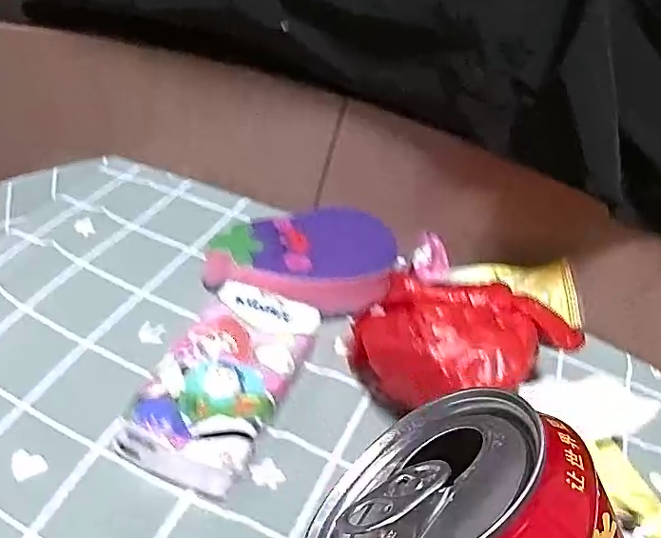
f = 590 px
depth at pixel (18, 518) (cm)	19.0
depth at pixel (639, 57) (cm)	27.8
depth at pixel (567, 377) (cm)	32.5
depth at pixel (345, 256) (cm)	32.5
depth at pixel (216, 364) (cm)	24.8
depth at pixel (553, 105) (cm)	29.4
